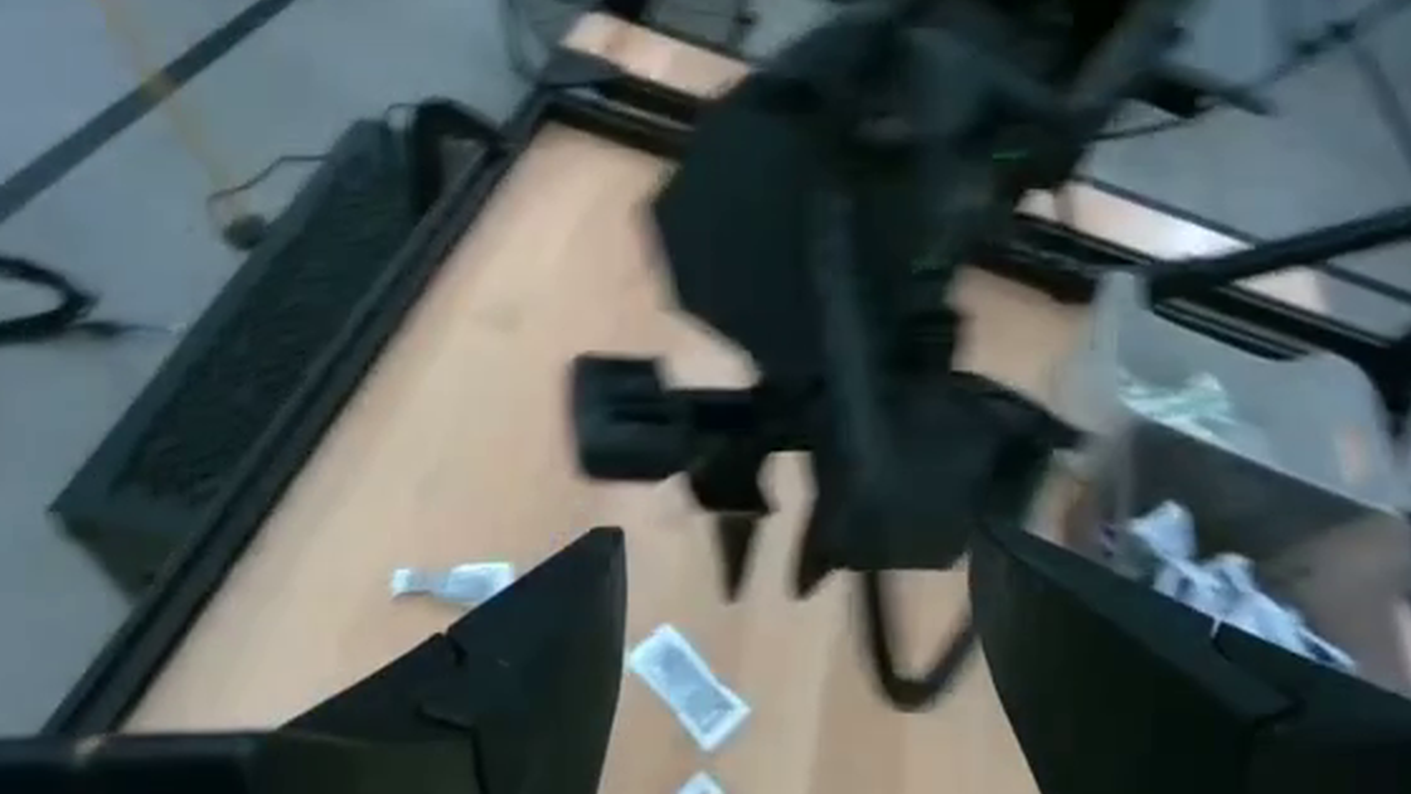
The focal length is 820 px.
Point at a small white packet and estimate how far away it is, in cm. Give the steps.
Location: (663, 661)
Edge pixels: (642, 640), (731, 733)
Size in the image = sqrt((731 - 642)^2 + (733 - 640)^2) = 129 px
True size ≈ 6.3 cm
Distance from the camera = focal length * true size / size in the image = 820 * 6.3 / 129 = 40.0 cm
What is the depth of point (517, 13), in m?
2.154
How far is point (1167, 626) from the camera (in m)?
0.074
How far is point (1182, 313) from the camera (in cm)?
65.8
